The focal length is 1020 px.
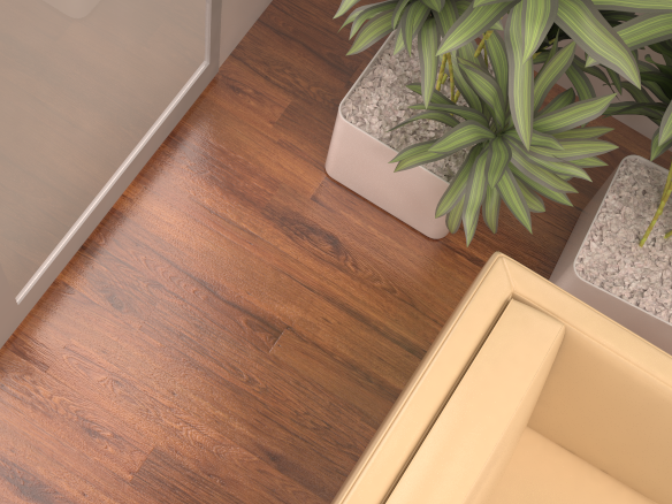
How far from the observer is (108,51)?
243cm

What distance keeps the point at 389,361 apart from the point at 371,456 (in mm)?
943

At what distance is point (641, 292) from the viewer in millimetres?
2772

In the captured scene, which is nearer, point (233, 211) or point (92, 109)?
point (92, 109)

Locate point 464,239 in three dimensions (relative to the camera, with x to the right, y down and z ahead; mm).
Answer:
(380, -32, 3088)

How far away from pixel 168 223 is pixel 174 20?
0.58 meters

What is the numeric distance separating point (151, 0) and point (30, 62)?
0.47m

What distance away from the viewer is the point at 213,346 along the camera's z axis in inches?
112

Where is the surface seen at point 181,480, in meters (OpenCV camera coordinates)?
(-0.42, 0.61, 2.66)

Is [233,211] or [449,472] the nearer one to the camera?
[449,472]

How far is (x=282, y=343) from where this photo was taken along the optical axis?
2.87m

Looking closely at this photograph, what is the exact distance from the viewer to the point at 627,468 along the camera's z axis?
2.36 meters

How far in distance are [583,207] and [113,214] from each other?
141 centimetres

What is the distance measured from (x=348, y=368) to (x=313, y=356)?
0.34 feet

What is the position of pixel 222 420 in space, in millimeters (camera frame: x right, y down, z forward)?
(-311, 459, 2750)

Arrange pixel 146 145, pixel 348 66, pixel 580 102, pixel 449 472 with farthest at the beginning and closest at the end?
pixel 348 66
pixel 146 145
pixel 580 102
pixel 449 472

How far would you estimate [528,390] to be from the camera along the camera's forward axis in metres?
2.01

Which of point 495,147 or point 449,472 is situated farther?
point 495,147

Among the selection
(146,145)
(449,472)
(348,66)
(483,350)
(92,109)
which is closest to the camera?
(449,472)

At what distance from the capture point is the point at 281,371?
9.30 feet

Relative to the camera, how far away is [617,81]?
8.77ft

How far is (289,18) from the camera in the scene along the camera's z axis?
10.9 feet

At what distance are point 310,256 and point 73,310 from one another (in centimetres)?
70
